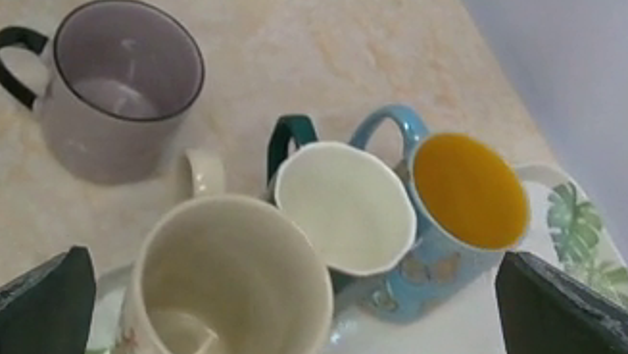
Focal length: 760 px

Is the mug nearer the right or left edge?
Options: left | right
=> left
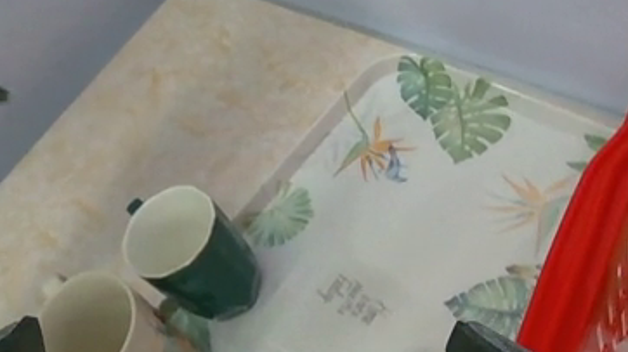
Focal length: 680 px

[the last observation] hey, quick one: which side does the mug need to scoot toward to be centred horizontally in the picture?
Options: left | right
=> right
